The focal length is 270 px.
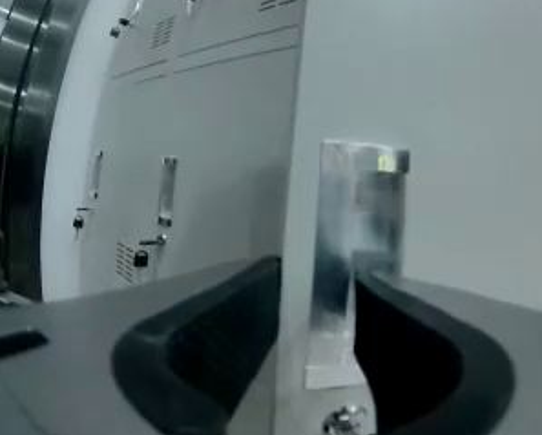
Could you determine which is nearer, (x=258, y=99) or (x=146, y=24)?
(x=258, y=99)

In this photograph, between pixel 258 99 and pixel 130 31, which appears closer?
pixel 258 99

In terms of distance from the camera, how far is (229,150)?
35.1 cm

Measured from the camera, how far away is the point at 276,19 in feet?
0.973

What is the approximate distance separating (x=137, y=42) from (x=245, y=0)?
328 mm

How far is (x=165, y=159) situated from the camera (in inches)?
17.03

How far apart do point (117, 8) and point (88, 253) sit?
62.8 centimetres

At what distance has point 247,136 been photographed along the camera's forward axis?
1.090ft

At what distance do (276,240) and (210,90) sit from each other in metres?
0.231

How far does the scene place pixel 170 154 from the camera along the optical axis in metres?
0.424

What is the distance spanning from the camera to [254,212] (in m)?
0.332

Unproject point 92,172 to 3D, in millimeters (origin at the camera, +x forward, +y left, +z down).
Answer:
(610, 421, -80)

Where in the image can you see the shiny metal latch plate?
(353,216)

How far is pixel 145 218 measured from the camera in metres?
0.469

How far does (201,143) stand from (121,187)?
0.241 m

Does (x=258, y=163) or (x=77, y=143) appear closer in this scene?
(x=258, y=163)

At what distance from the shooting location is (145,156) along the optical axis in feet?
1.537

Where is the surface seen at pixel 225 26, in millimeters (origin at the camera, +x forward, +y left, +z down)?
(352, 81, -281)
